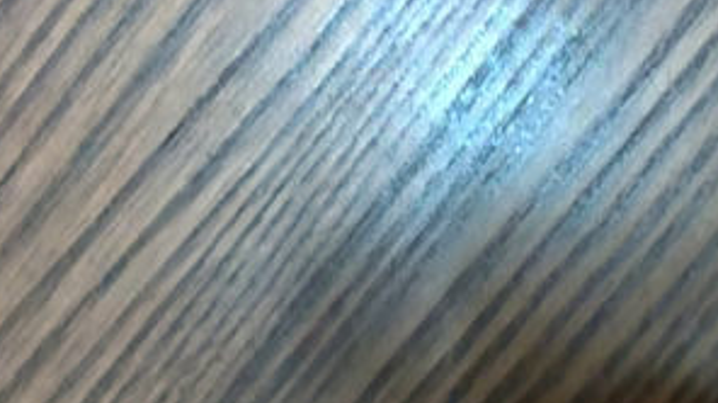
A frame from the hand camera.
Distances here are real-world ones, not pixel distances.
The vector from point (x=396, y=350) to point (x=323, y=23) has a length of forty-two millimetres.
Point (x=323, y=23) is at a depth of one hundred four millimetres.
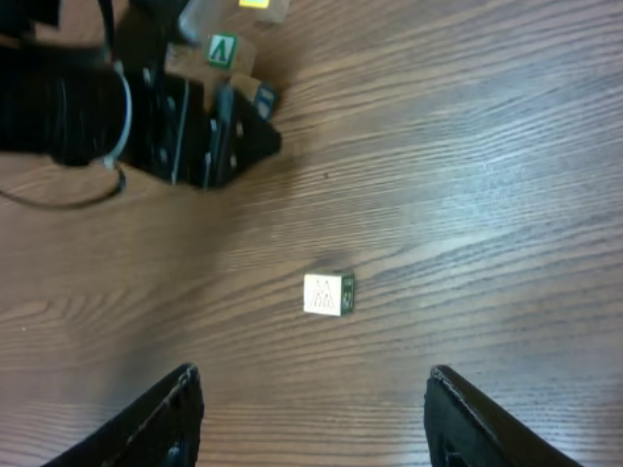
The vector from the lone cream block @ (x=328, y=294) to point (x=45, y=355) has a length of three hundred ninety-nine millimetres.
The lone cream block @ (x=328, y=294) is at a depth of three hundred twenty-three millimetres.
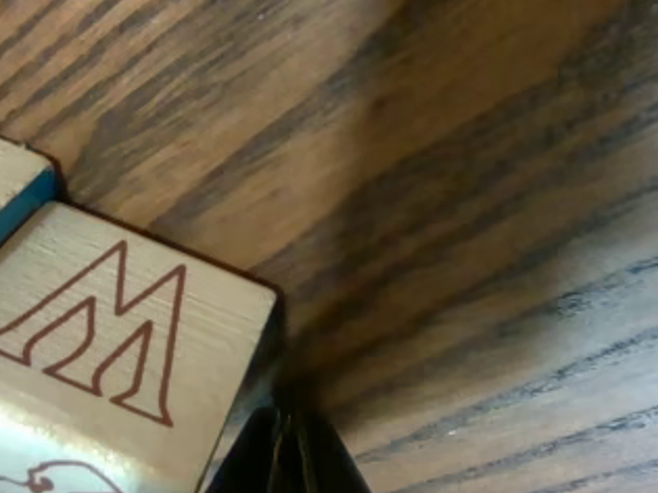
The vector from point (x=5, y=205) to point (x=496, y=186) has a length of fifty-two millimetres.
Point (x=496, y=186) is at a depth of seventy millimetres.
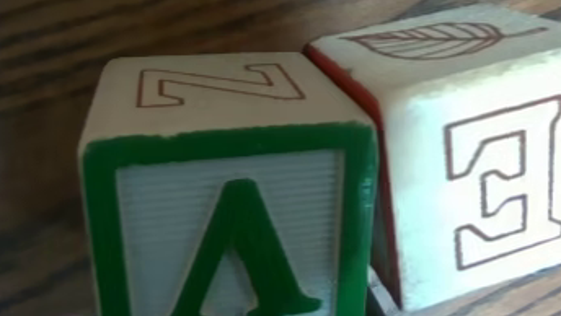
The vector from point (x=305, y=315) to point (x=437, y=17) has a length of forty-eight millimetres.
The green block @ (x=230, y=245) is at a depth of fifty-seven millimetres.
